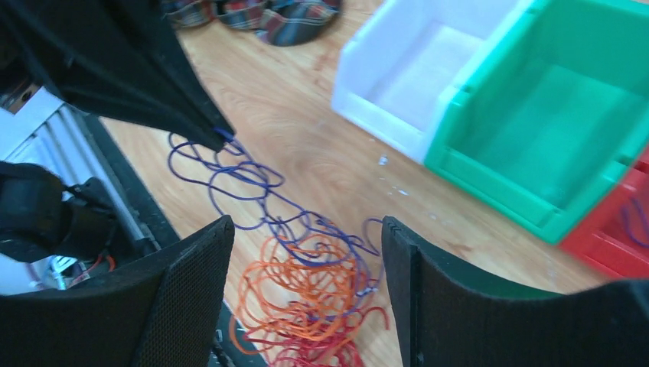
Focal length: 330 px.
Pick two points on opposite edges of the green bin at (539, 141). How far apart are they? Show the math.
True size ≈ 12.1 cm
Opposite edges: (489, 56), (640, 150)
Size in pixels = sqrt((640 - 489)^2 + (150 - 56)^2) = 178 px
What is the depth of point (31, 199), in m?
0.32
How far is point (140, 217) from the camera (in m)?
0.44
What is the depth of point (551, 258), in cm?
27.1
